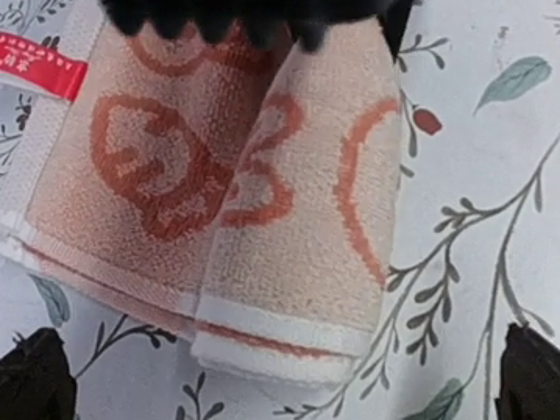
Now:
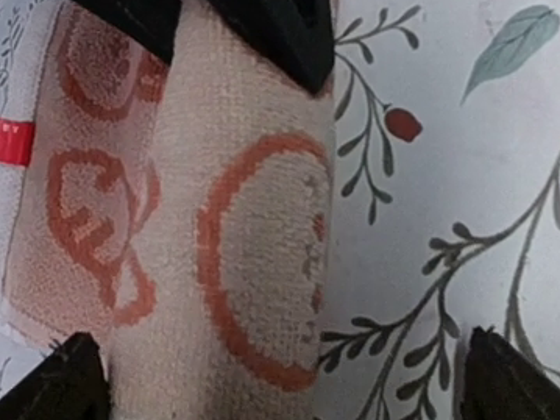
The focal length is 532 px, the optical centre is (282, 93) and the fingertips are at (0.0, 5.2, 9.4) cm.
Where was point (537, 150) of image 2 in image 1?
[526, 155]
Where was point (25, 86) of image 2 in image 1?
[84, 29]
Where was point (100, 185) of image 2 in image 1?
[151, 129]
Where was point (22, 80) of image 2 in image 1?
[81, 23]
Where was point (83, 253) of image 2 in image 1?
[126, 186]
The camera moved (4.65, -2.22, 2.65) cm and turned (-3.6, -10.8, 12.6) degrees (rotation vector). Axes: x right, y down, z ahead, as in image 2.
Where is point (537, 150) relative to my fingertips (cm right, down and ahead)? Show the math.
In image 1: (526, 155)
Lens distortion: noticeable, but triangulation still works here
Without the rotation = (526, 155) rotated by (3.6, 10.8, -12.6) degrees = (664, 54)
Parallax in x = 664 - 537 = 127 px
Pixels from centre = 664 - 282 = 382 px
Depth = (focal length * move right - pixels from centre * move ahead) / parallax = (532 * 4.65 - 382 * 2.65) / 127 = (2473.8 - 1012.3) / 127 = 1461.5 / 127 = 11.5 cm
Right of the camera: about 6.0 cm
Down from the camera: about 1.3 cm
Offset = (right, down, depth) - fingertips = (6.0, 1.3, 11.5) - (0.0, 5.2, 9.4) = (6.0, -3.9, 2.1) cm
Between the fingers? no
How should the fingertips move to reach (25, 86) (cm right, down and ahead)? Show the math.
In image 1: (84, 29)
Lens distortion: noticeable, but triangulation still works here
Without the rotation = (84, 29) rotated by (3.6, 10.8, -12.6) degrees = (178, 31)
Parallax in x = 178 - 25 = 153 px
Pixels from centre = 178 - 282 = -104 px
Depth = (focal length * move right - pixels from centre * move ahead) / parallax = (532 * 4.65 - (-104) * 2.65) / 153 = (2473.8 - (-275.6)) / 153 = 2749.4 / 153 = 18.0 cm
Right of the camera: about -9.4 cm
Down from the camera: about -0.3 cm
Offset = (right, down, depth) - fingertips = (-9.4, -0.3, 18.0) - (0.0, 5.2, 9.4) = (-9.4, -5.5, 8.6) cm
Between the fingers? no
